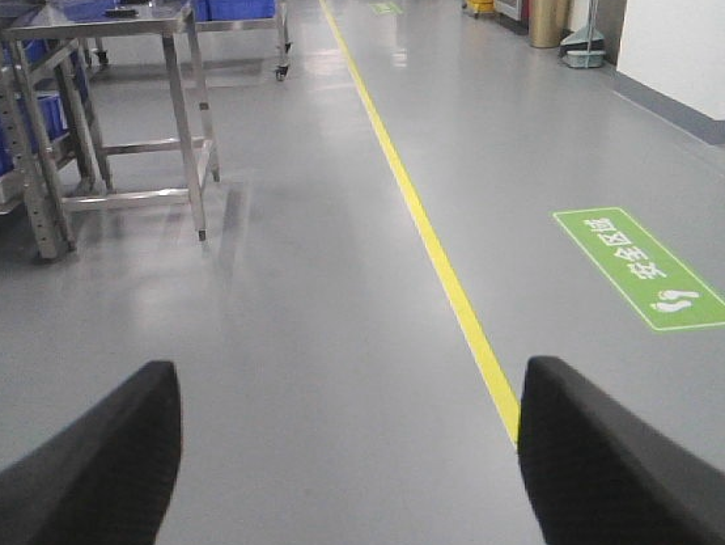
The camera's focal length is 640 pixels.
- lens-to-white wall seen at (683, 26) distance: 10.2 feet
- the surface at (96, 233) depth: 7.9 feet
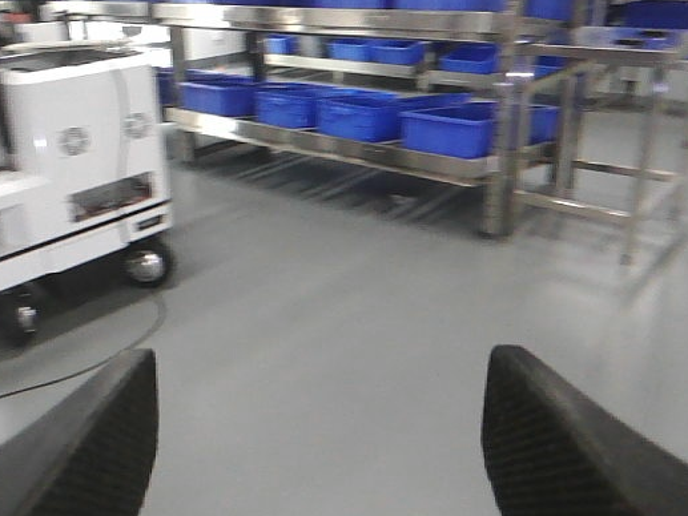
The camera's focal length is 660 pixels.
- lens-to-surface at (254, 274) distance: 8.2 feet
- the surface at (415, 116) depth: 8.6 feet
